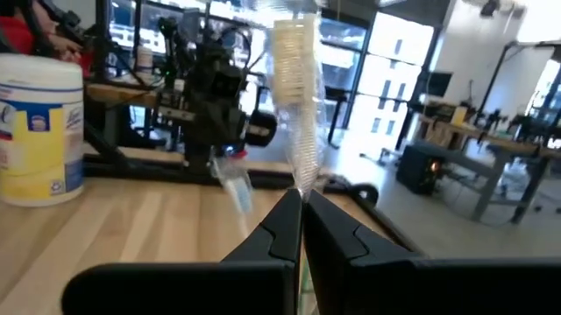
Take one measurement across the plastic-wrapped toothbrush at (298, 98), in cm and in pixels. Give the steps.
True span ~ 6.3 cm
Edges: (291, 20), (308, 193)
Span in pixels = sqrt((308 - 291)**2 + (193 - 20)**2) = 174 px
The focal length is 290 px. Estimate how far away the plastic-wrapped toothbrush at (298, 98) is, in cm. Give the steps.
Depth = focal length * true span / span in pixels = 290 * 6.3 / 174 = 10.5 cm
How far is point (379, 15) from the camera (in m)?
4.554
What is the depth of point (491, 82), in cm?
345.9
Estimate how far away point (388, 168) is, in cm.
372.1
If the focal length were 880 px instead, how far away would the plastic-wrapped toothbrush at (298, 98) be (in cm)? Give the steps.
Depth = focal length * true span / span in pixels = 880 * 6.3 / 174 = 31.9 cm
